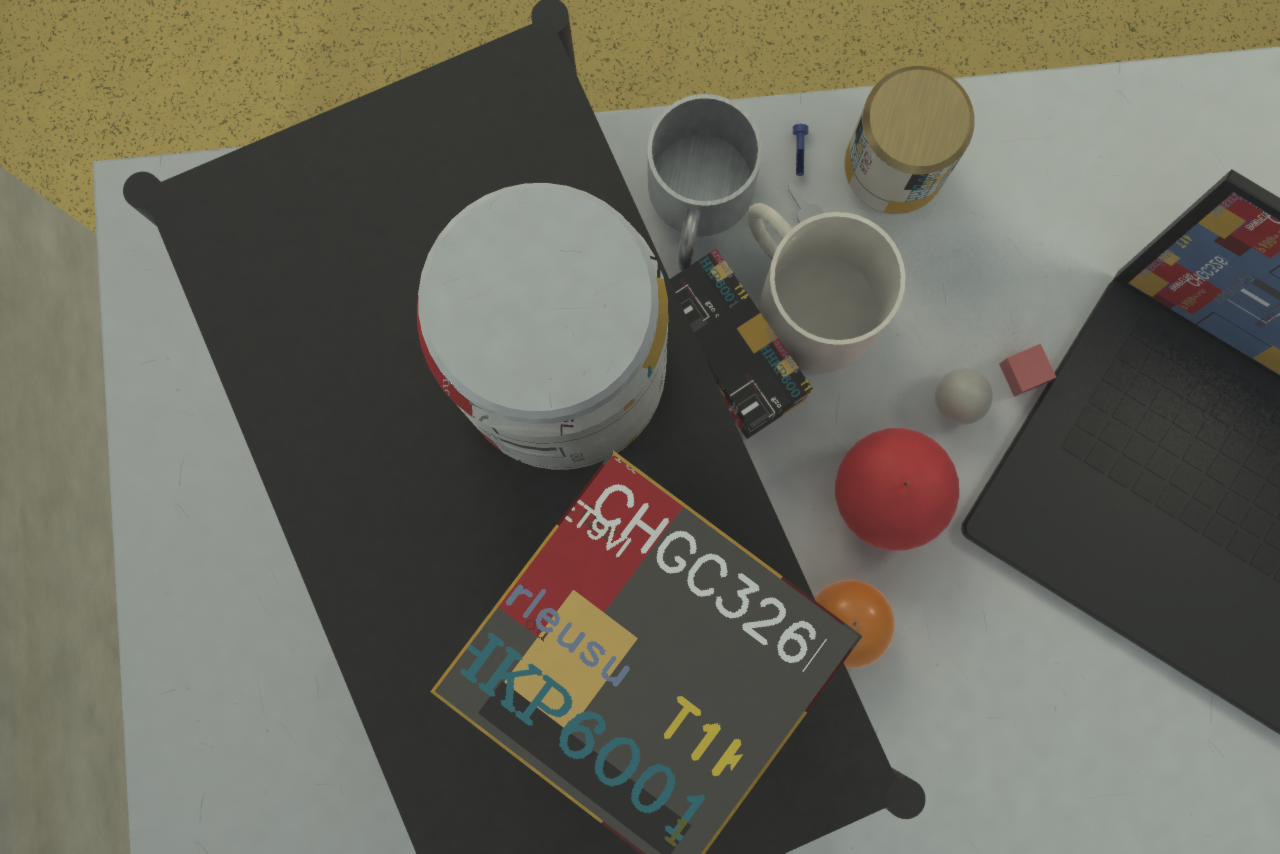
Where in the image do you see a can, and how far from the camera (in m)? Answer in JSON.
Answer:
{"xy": [908, 139], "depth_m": 1.041}

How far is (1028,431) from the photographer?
1.11 m

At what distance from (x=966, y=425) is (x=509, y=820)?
2.127ft

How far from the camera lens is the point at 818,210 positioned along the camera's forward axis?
3.756 feet

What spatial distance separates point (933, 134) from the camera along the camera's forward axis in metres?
1.04

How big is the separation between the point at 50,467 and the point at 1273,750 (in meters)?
0.93

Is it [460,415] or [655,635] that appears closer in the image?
[655,635]

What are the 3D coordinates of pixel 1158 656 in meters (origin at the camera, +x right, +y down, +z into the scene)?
(0.359, 0.159, 1.096)

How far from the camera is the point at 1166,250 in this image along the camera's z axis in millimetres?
1048

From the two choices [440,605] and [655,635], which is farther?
[440,605]

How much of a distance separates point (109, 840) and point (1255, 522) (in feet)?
2.99

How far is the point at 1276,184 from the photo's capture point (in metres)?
1.15

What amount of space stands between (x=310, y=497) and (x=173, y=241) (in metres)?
0.11

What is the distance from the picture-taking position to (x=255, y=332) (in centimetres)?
58.3

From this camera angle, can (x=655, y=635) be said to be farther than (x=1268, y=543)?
No

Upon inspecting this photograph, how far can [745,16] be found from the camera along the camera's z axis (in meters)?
1.85

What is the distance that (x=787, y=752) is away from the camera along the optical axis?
562 millimetres

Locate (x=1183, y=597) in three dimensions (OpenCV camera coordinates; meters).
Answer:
(0.378, 0.118, 1.100)
